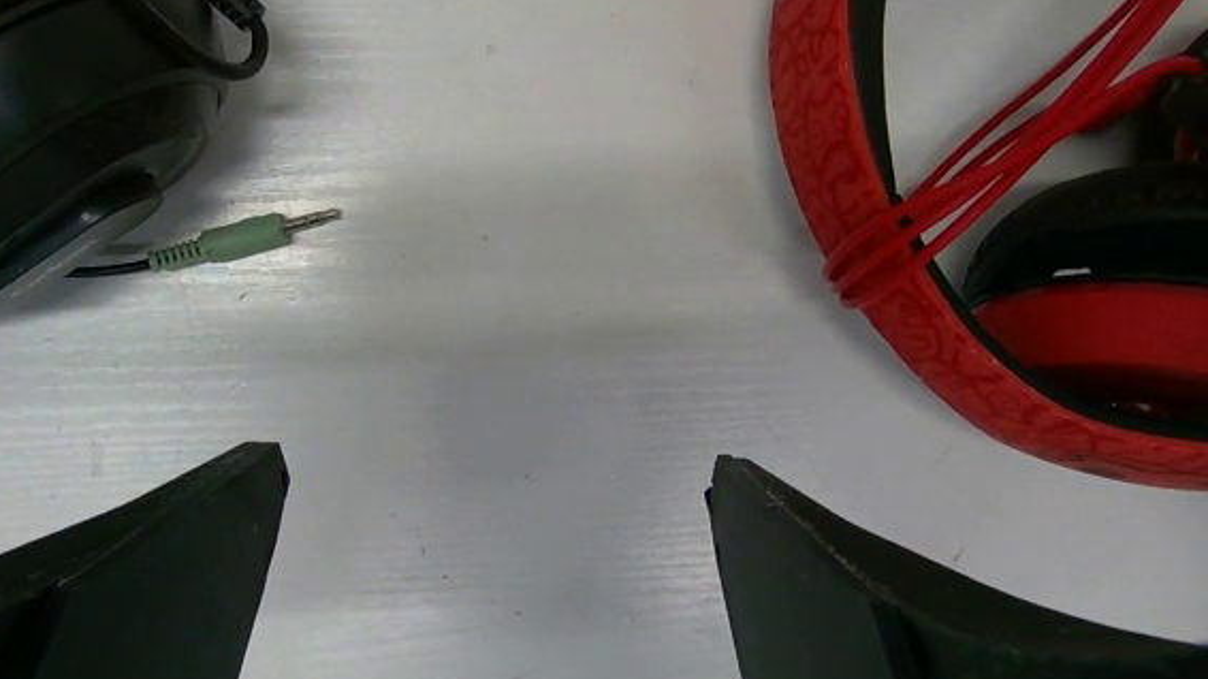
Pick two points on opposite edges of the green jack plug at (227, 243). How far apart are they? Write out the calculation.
True span ≈ 4.8 cm
Edge pixels: (151, 265), (340, 213)
Apparent span = √((340 − 151)² + (265 − 213)²) = 196 px
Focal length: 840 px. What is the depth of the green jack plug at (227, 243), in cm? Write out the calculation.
Distance = focal length × true span ÷ apparent span = 840 × 4.8 ÷ 196 = 20.6 cm
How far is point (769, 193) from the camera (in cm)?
23.5
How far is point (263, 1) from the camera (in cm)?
20.6
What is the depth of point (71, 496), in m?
0.22
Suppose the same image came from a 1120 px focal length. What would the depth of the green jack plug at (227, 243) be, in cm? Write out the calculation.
Distance = focal length × true span ÷ apparent span = 1120 × 4.8 ÷ 196 = 27.4 cm
